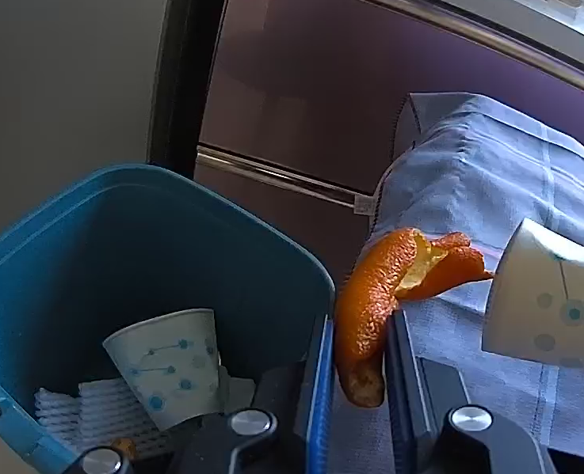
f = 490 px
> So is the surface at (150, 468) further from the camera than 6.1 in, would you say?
No.
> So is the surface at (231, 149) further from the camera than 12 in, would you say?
Yes.
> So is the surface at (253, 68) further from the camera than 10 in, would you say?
Yes.
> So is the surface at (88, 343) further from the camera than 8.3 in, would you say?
Yes.
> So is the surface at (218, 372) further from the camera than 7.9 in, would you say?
Yes.
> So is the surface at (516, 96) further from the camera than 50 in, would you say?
No.
